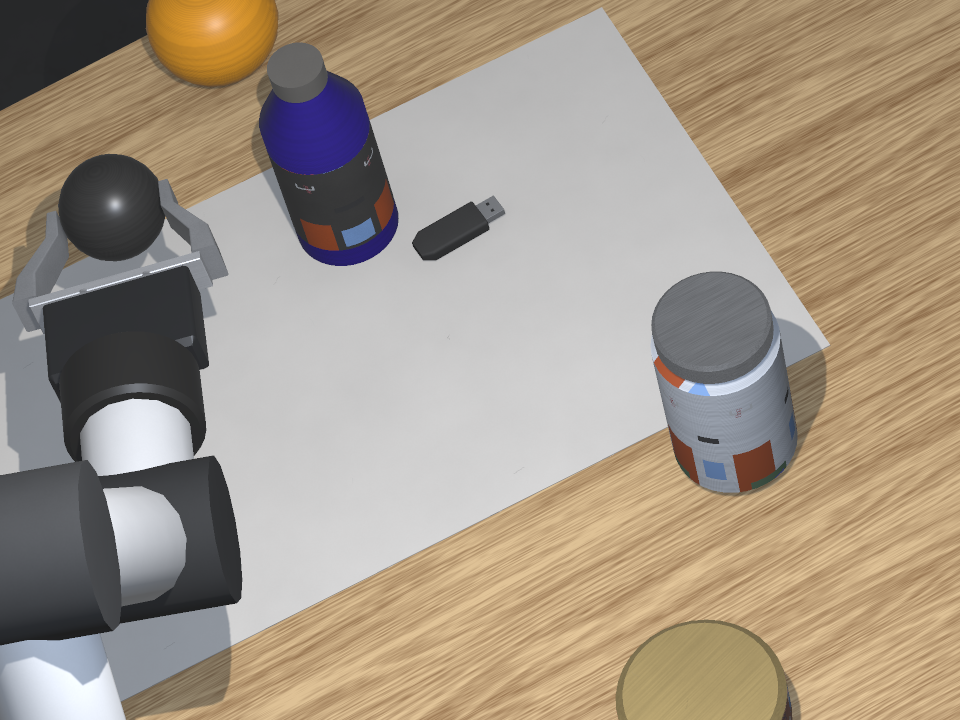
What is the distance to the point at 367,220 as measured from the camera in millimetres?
2016

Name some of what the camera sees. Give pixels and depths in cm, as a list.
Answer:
- plug (456, 229): 203.2 cm
- jar (723, 382): 183.2 cm

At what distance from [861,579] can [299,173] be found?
1.214 feet

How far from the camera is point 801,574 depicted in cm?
188.7

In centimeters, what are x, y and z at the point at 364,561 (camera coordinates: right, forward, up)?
(-6.0, 193.4, -10.5)

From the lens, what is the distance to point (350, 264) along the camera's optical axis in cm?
204.0

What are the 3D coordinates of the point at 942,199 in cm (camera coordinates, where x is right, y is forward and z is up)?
(25.0, 200.1, 8.7)

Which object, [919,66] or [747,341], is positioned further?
[919,66]

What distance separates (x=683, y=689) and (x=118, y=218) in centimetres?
38.7

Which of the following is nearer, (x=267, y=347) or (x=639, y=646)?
(x=639, y=646)

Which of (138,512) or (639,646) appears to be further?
(639,646)

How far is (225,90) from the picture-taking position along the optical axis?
6.971ft

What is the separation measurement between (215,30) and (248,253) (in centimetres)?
12.8

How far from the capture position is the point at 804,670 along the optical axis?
6.092 feet

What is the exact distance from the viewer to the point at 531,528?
1929 millimetres

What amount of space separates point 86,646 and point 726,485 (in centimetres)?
45.8

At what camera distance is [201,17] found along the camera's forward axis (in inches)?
81.61

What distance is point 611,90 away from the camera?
2078mm
